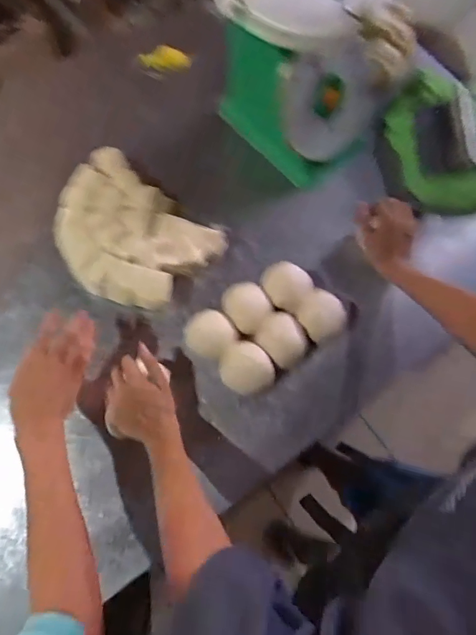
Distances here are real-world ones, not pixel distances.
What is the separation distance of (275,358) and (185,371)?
0.14 meters

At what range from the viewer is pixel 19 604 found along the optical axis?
57.8 cm

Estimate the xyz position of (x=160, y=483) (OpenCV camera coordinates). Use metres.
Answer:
(-0.102, 0.219, 0.577)

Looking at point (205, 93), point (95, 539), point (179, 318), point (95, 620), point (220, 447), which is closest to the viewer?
point (95, 620)

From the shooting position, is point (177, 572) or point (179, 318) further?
point (179, 318)

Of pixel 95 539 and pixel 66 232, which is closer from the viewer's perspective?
pixel 95 539

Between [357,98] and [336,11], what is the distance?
0.675 feet

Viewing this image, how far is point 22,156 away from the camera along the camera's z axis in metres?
0.89

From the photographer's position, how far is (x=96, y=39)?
5.427ft

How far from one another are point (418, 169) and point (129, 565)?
2.534ft

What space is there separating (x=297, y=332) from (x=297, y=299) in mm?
55

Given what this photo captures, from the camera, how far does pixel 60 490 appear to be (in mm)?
505

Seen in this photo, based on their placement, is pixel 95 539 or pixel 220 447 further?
pixel 220 447

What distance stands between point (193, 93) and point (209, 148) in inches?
3.98

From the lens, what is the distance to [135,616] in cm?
73.2

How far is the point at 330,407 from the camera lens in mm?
736

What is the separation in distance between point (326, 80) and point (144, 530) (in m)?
0.75

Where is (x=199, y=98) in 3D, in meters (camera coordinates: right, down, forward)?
(-0.074, -0.414, 0.830)

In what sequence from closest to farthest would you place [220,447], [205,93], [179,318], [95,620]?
[95,620] < [220,447] < [179,318] < [205,93]

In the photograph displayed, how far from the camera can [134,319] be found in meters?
0.73

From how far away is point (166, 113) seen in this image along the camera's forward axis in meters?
0.83

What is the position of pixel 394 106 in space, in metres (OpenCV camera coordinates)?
(0.296, -0.399, 0.828)

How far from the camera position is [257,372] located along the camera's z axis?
0.65m
